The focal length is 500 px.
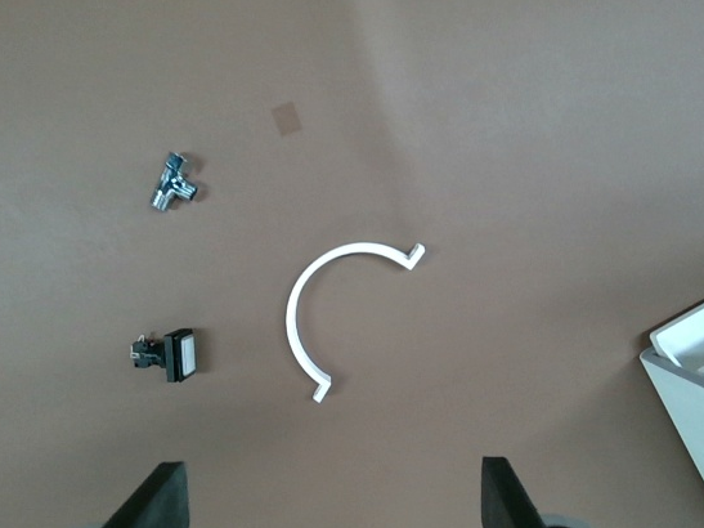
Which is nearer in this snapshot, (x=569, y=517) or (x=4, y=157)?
(x=4, y=157)

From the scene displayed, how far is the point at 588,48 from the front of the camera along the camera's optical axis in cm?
52.0

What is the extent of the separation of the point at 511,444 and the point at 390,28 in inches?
18.57

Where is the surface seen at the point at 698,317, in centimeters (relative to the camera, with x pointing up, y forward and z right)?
(-5.8, 52.4, 37.6)

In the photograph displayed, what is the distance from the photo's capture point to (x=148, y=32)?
0.52 metres

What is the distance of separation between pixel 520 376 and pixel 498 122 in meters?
0.28

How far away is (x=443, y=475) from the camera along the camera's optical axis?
55.8cm

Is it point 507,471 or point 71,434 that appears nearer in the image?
point 507,471

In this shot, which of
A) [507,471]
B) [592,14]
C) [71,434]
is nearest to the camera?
[507,471]

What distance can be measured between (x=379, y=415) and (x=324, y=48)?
396 millimetres

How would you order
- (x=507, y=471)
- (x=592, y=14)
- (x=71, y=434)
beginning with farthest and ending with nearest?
(x=71, y=434) → (x=592, y=14) → (x=507, y=471)

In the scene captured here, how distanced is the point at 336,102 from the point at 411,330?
0.833 ft

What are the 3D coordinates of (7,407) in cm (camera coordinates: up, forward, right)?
(-15.7, 54.8, -37.7)

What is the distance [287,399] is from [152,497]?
1.418 ft

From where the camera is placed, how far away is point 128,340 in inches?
21.36

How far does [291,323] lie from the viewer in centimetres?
53.0

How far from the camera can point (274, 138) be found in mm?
526

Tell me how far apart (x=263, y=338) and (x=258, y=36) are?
0.31 m

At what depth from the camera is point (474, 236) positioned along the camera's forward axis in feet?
1.76

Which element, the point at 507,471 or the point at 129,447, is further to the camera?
the point at 129,447

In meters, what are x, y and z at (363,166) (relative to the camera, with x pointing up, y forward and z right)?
(0.102, 0.529, 0.013)

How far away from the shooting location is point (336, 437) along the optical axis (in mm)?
554

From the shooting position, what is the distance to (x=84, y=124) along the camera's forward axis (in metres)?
0.52
